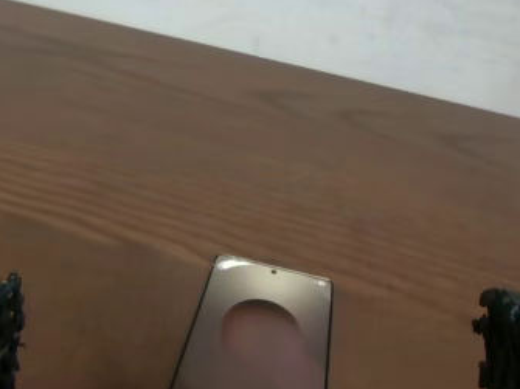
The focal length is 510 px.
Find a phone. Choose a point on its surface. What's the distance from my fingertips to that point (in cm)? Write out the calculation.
Where the fingertips would meet: at (258, 316), depth: about 9.5 cm
Phone: at (250, 372), depth: about 26.5 cm
Ahead = object depth - fingertip depth = 26.5 - 9.5 = 17.0 cm
Right of the fingertips: about -0.6 cm
Down from the fingertips: about 9.0 cm
Straight-line distance = sqrt(ahead^2 + right^2 + down^2) = sqrt(17.0^2 + (-0.6)^2 + 9.0^2) = 19.2 cm
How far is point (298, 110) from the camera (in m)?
0.523
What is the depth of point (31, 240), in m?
0.309
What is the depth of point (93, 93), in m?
0.471
